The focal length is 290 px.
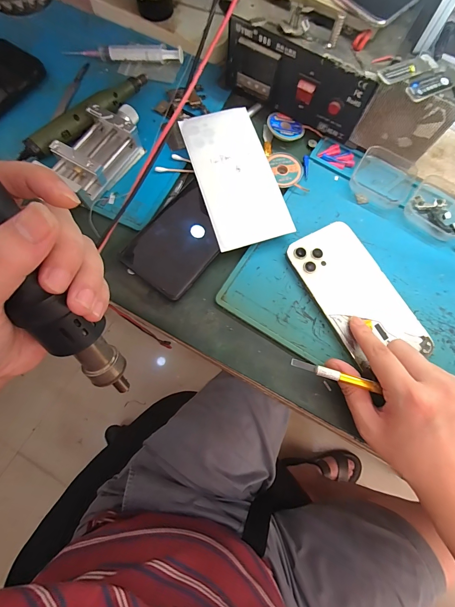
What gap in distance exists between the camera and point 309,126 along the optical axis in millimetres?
341

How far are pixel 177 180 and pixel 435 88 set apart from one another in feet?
0.862

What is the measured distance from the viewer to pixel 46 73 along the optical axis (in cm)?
35.4

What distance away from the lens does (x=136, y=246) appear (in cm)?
29.8

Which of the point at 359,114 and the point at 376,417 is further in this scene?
the point at 359,114

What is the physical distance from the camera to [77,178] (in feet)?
1.011

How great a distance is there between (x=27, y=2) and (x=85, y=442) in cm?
103.6

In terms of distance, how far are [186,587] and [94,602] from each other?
0.287 ft

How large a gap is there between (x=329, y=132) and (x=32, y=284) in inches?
13.44

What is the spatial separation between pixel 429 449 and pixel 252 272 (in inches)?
7.94

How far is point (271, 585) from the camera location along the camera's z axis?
0.362 metres

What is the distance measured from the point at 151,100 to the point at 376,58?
0.247 meters

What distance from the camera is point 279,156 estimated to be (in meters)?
0.329

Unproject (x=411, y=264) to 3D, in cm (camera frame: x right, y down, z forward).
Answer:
(19.7, -4.2, 30.8)

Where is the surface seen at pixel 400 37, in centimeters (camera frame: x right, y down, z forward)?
(17.2, -26.6, 27.7)

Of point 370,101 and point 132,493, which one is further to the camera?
point 132,493

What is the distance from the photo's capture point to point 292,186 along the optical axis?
32.3 cm

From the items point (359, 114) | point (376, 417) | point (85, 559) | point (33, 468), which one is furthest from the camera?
point (33, 468)

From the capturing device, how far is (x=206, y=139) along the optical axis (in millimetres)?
317

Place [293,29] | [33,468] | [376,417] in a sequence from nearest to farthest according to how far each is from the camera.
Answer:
[376,417], [293,29], [33,468]

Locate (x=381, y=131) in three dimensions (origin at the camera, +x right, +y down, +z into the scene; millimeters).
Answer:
(172, -192, 314)

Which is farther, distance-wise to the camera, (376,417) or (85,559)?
(85,559)

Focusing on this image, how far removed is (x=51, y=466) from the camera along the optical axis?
939mm
